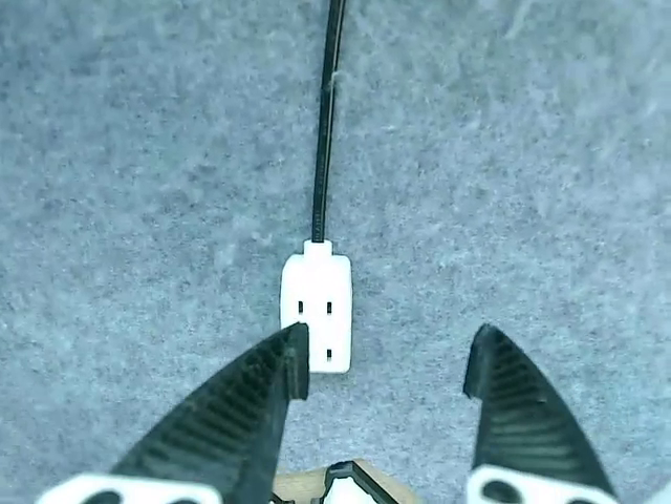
**Question:** quick q: the surface at (167, 440) under 0.2 meters from the cam? Return a boolean.
**Answer:** true

**Question:** What distance is the bench near (545, 156) from the camera at? I need it in meters.
**Answer:** 0.184 meters

**Question:** Is the white rectangular plastic outlet socket near (316, 311) less than 0.1 meters from the camera? Return a boolean.
**Answer:** false

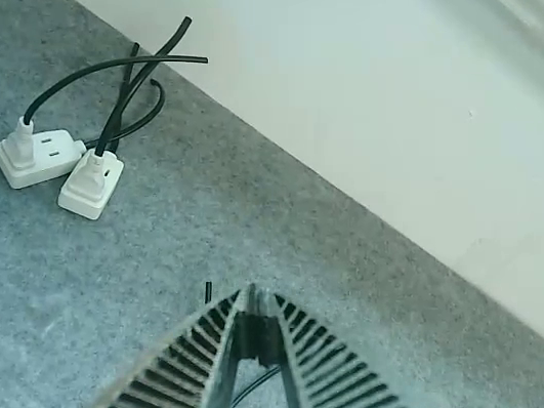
**Question:** quick q: the white wall near (390, 82) under 0.2 meters from the cam? Return a boolean.
**Answer:** false

**Question:** What distance is the surface at (184, 39) from the camera at? I need it in meters.
**Answer:** 0.429 meters

**Question:** Is the surface at (2, 160) less than 0.8 meters from the camera? Return a boolean.
**Answer:** true

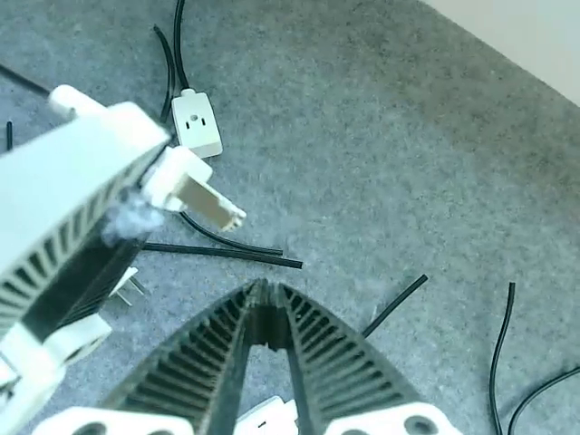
**Question:** quick q: the surface at (396, 392) under 0.061 meters from the cam? Return a boolean.
**Answer:** false

**Question:** What distance is the surface at (238, 134) from the camera at? I need it in meters.
**Answer:** 0.332 meters

**Question:** Is the surface at (431, 154) less than 0.15 meters from the camera? Return a boolean.
**Answer:** false

